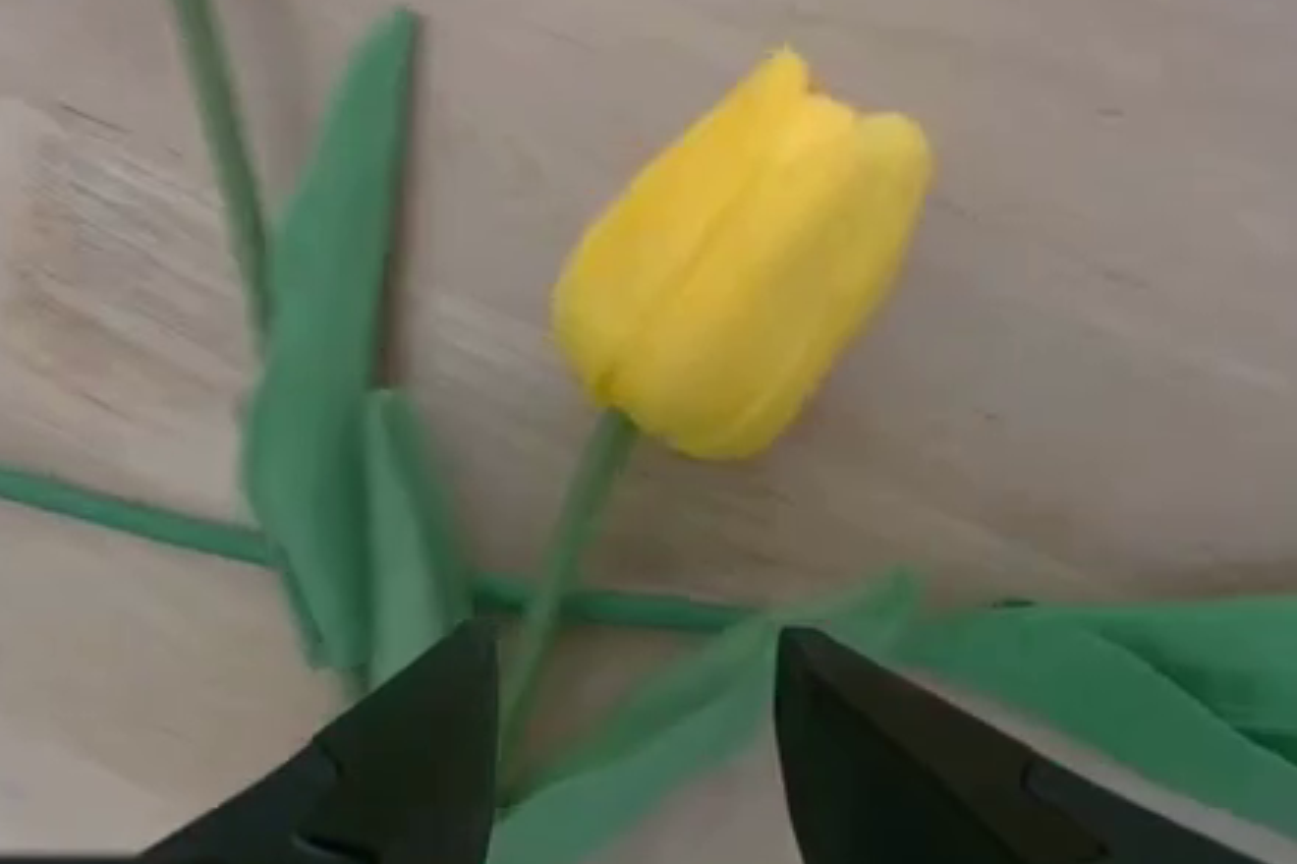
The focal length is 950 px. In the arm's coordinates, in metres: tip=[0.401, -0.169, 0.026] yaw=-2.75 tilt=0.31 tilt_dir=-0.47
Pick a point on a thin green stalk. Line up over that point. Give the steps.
Thin green stalk: pixel (204, 48)
Going straight down, the gripper lands at: (666, 602)
Gap right in the image: about -0.067 m
Gap up in the image: about 0.079 m
Image right, in the arm's axes = (cos(yaw), sin(yaw)) = (cos(-2.75), sin(-2.75)) = (-0.924, -0.382)
Image up, in the arm's axes = (-sin(yaw), cos(yaw)) = (0.382, -0.924)
Move = gap right * image right + gap up * image up = -0.067 * (-0.924, -0.382) + 0.079 * (0.382, -0.924) = (0.092, -0.047) m
Goal = tip + move = (0.401, -0.169) + (0.092, -0.047) = (0.493, -0.216) m
Length of the move = sqrt(0.092^2 + (-0.047)^2) = 0.103 m
Lined up before the move (within 0.02 m)? 0.103 >= 0.02, so no
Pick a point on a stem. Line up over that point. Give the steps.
Stem: pixel (611, 440)
Going straight down, the gripper lands at: (666, 602)
Gap right in the image: about -0.008 m
Gap up in the image: about 0.023 m
Image right, in the arm's axes = (cos(yaw), sin(yaw)) = (cos(-2.75), sin(-2.75)) = (-0.924, -0.382)
Image up, in the arm's axes = (-sin(yaw), cos(yaw)) = (0.382, -0.924)
Move = gap right * image right + gap up * image up = -0.008 * (-0.924, -0.382) + 0.023 * (0.382, -0.924) = (0.016, -0.018) m
Goal = tip + move = (0.401, -0.169) + (0.016, -0.018) = (0.417, -0.187) m
Length of the move = sqrt(0.016^2 + (-0.018)^2) = 0.024 m
Lined up before the move (within 0.02 m)? 0.024 >= 0.02, so no
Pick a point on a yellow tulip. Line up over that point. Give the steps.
Yellow tulip: pixel (729, 272)
Going straight down, the gripper lands at: (666, 602)
Gap right in the image: about 0.009 m
Gap up in the image: about 0.043 m
Image right, in the arm's axes = (cos(yaw), sin(yaw)) = (cos(-2.75), sin(-2.75)) = (-0.924, -0.382)
Image up, in the arm's axes = (-sin(yaw), cos(yaw)) = (0.382, -0.924)
Move = gap right * image right + gap up * image up = 0.009 * (-0.924, -0.382) + 0.043 * (0.382, -0.924) = (0.008, -0.043) m
Goal = tip + move = (0.401, -0.169) + (0.008, -0.043) = (0.409, -0.212) m
Length of the move = sqrt(0.008^2 + (-0.043)^2) = 0.044 m
Lined up before the move (within 0.02 m)? 0.044 >= 0.02, so no
